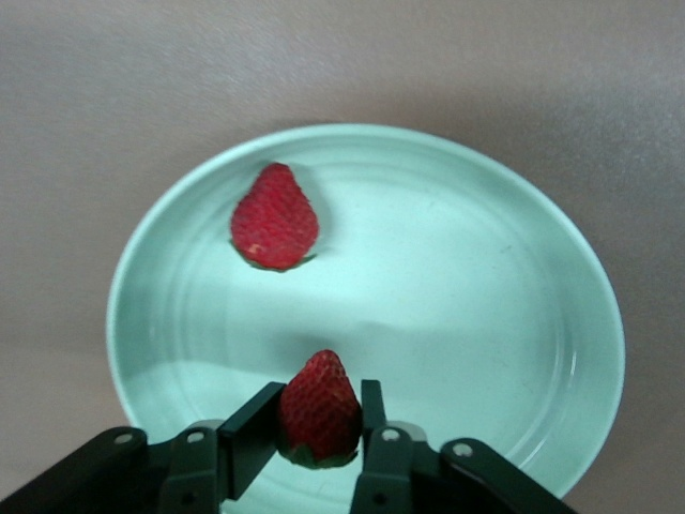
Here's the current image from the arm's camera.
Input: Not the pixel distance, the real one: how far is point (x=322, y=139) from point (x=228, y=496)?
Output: ~10.3 cm
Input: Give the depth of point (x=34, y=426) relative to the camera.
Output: ~22.6 cm
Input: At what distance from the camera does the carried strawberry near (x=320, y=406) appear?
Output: ~13.1 cm
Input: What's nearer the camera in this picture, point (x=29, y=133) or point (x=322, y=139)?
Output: point (x=322, y=139)
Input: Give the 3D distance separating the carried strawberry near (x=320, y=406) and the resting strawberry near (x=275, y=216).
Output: ~6.3 cm
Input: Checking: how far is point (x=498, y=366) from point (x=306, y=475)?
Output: ~11.0 cm
